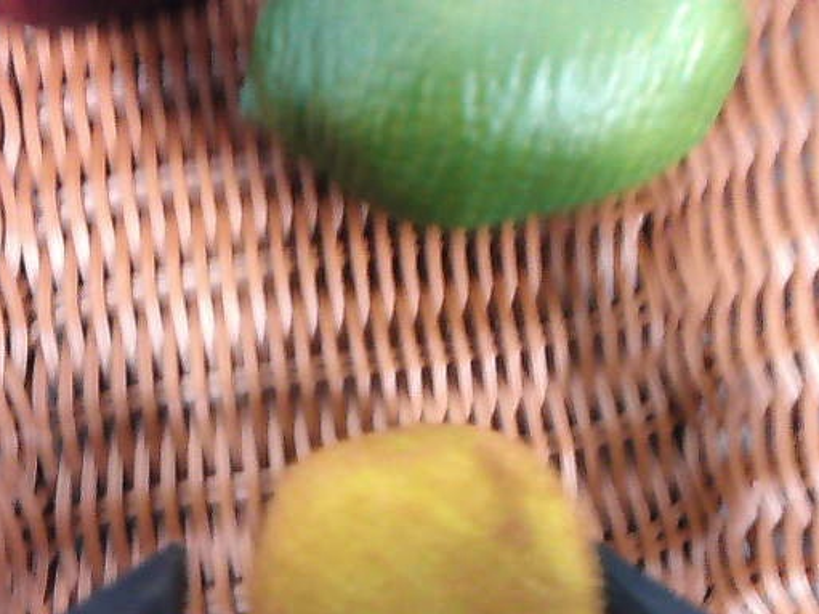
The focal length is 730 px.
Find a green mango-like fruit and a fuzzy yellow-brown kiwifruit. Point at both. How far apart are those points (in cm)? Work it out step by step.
Green mango-like fruit: at (499, 98), depth ≈ 10.7 cm
Fuzzy yellow-brown kiwifruit: at (420, 593), depth ≈ 9.4 cm
Difference across the image ≈ 7.0 cm
Depth difference = 10.7 − 9.4 = 1.3 cm
Straight-line distance = √(difference across the image² + depth difference²) = √(7.0² + 1.3²) = 7.1 cm
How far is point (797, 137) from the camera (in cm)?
12.2
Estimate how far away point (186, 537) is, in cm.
14.3
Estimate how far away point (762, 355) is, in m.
0.132
